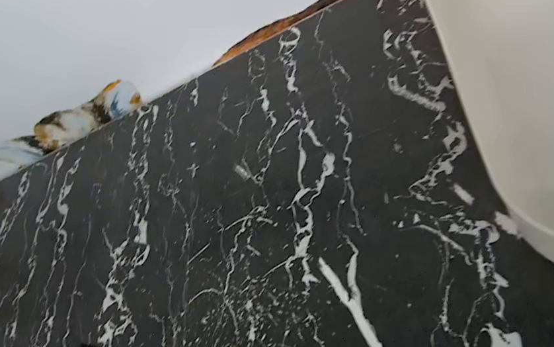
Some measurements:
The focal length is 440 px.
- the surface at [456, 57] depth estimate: 287 mm
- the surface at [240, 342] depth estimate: 371 mm
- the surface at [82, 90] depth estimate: 605 mm
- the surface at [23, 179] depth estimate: 676 mm
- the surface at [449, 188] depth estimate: 330 mm
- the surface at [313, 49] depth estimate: 468 mm
